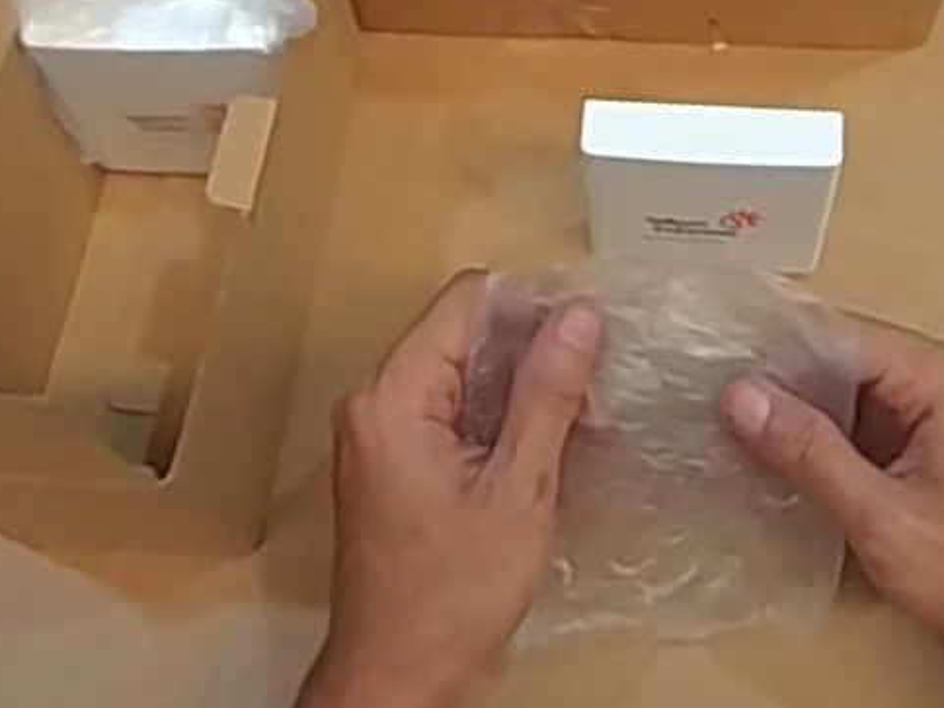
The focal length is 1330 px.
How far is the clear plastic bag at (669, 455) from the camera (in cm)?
42.0
